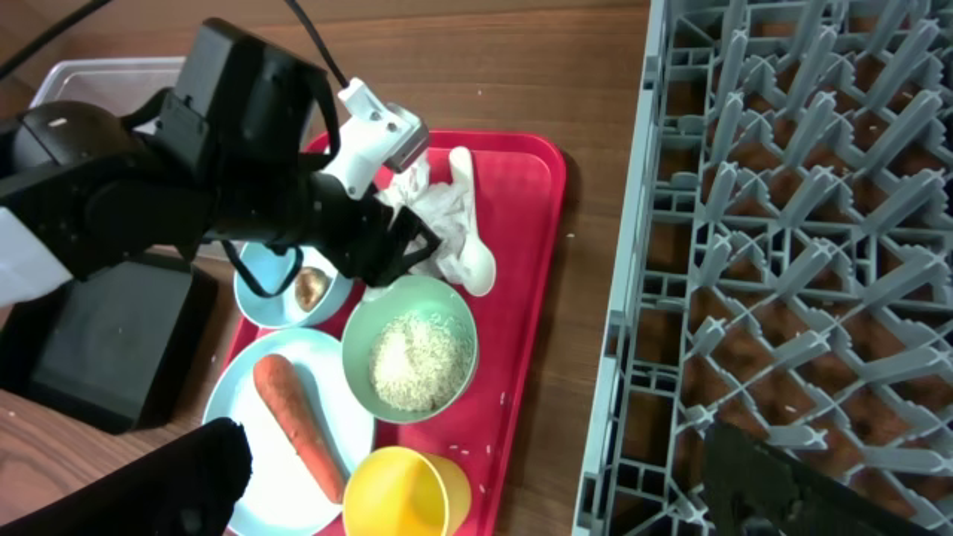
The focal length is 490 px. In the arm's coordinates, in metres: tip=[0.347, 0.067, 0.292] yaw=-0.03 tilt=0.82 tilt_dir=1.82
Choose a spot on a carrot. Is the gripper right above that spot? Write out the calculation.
Carrot: pixel (279, 387)
Spot straight below the gripper: (582, 443)
Offset right in the picture ≈ -0.256 m
Offset up in the picture ≈ 0.043 m
Picture right, in the arm's axes = (cos(yaw), sin(yaw)) = (cos(-0.03), sin(-0.03)) = (1.000, -0.030)
Picture up, in the arm's axes = (-sin(yaw), cos(yaw)) = (0.030, 1.000)
Move = offset right * picture right + offset up * picture up = -0.256 * (1.000, -0.030) + 0.043 * (0.030, 1.000) = (-0.255, 0.051) m
Target = tip + move = (0.347, 0.067) + (-0.255, 0.051) = (0.092, 0.118) m
Length of the move = sqrt((-0.255)^2 + 0.051^2) = 0.260 m
Lined up (within 0.02 m)? 0.260 >= 0.02, so no
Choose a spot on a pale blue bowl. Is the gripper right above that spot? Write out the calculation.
Pale blue bowl: pixel (276, 313)
Spot straight below the gripper: (582, 443)
Offset right in the picture ≈ -0.271 m
Offset up in the picture ≈ 0.112 m
Picture right, in the arm's axes = (cos(yaw), sin(yaw)) = (cos(-0.03), sin(-0.03)) = (1.000, -0.030)
Picture up, in the arm's axes = (-sin(yaw), cos(yaw)) = (0.030, 1.000)
Move = offset right * picture right + offset up * picture up = -0.271 * (1.000, -0.030) + 0.112 * (0.030, 1.000) = (-0.268, 0.120) m
Target = tip + move = (0.347, 0.067) + (-0.268, 0.120) = (0.079, 0.187) m
Length of the move = sqrt((-0.268)^2 + 0.120^2) = 0.294 m
Lined up (within 0.02 m)? 0.294 >= 0.02, so no
